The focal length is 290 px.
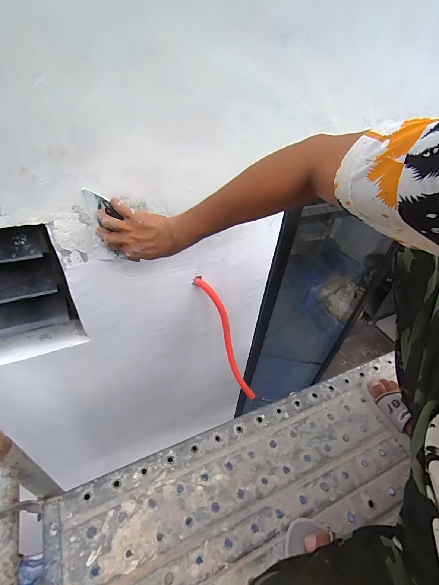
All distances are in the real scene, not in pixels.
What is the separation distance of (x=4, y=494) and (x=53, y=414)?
0.477 meters

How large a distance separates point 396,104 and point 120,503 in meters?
1.581

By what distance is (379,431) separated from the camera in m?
0.641

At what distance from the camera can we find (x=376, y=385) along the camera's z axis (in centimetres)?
69.3

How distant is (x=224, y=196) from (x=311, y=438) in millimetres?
531

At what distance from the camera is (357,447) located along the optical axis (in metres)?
0.611

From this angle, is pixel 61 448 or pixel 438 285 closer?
pixel 438 285

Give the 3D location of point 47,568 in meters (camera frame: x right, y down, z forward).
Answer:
(-0.266, 0.427, 0.442)

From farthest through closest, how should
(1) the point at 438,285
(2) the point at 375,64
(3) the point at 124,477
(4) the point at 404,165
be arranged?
(2) the point at 375,64
(3) the point at 124,477
(1) the point at 438,285
(4) the point at 404,165

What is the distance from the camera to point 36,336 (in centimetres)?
76.0

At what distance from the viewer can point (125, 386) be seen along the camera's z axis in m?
1.098

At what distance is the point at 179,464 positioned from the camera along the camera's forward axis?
1.841 ft

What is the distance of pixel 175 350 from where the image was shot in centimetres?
100.2

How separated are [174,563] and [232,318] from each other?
605 mm

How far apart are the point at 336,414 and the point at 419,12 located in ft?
3.412

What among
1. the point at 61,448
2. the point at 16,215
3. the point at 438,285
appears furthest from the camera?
the point at 61,448

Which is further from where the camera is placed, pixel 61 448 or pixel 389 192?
pixel 61 448

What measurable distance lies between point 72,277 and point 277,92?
54.1 cm

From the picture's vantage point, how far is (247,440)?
23.85 inches

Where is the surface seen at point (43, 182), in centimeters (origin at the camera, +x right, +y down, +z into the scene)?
(-28.8, -17.9, 46.7)

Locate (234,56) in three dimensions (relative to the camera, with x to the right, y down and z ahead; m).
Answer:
(0.024, -0.377, 0.457)

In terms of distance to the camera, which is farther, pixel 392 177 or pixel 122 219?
pixel 122 219

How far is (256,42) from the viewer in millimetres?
451
